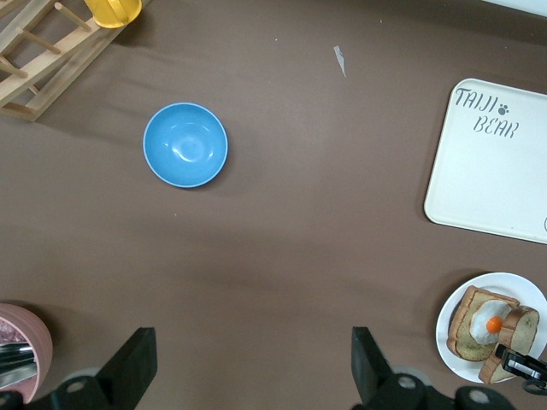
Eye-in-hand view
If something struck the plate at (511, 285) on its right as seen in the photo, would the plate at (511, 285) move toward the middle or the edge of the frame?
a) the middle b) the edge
a)
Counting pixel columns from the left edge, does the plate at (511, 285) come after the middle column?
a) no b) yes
b)
